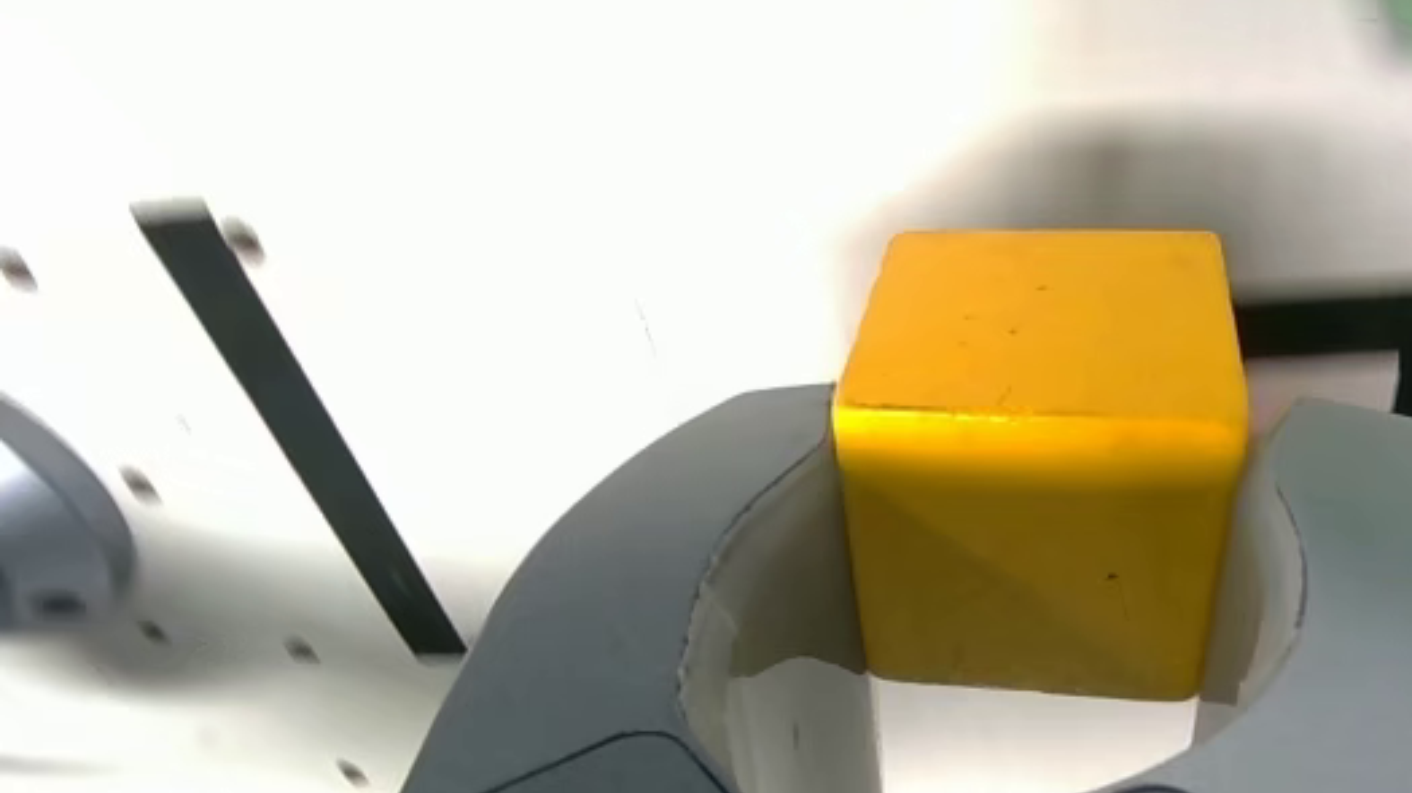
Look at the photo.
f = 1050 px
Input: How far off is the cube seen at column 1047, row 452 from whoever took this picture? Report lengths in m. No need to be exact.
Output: The camera is separated from the cube seen at column 1047, row 452 by 0.10 m.
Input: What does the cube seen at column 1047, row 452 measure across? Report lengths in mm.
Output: For the cube seen at column 1047, row 452, the width is 40 mm.
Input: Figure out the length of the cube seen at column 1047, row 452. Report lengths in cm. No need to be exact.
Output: From one end to the other, the cube seen at column 1047, row 452 is roughly 6 cm.
